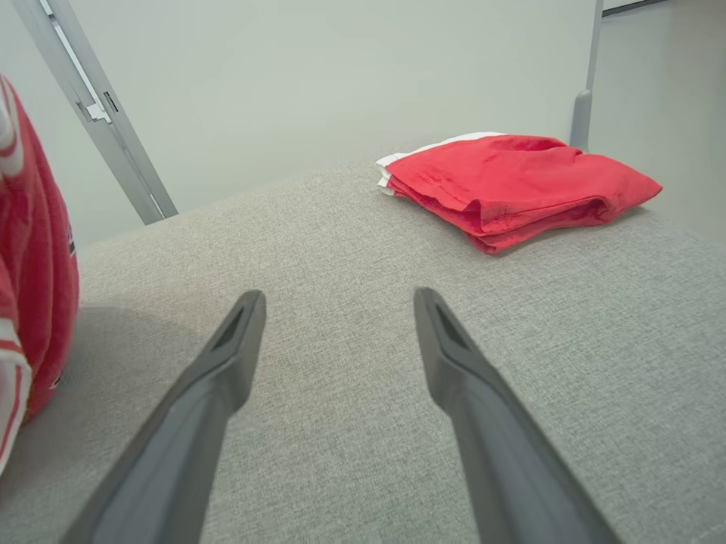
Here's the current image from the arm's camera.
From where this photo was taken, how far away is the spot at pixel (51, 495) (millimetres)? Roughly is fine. 178 mm
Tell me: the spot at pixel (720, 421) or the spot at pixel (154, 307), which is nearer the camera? the spot at pixel (720, 421)
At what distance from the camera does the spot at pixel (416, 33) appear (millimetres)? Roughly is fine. 739 mm
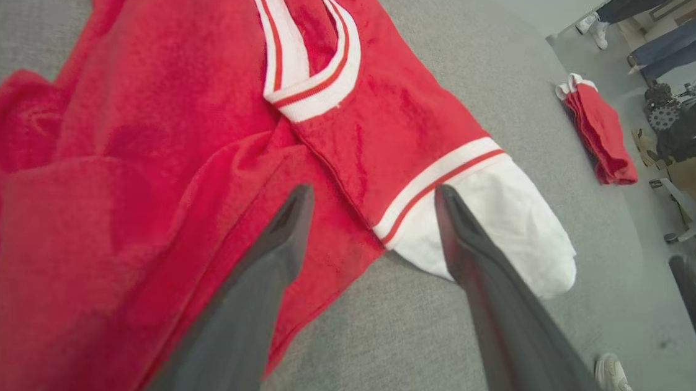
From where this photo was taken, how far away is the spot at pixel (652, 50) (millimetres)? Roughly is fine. 2619 mm
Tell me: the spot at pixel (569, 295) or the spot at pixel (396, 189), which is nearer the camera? the spot at pixel (396, 189)
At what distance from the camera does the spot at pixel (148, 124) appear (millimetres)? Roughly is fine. 123 mm
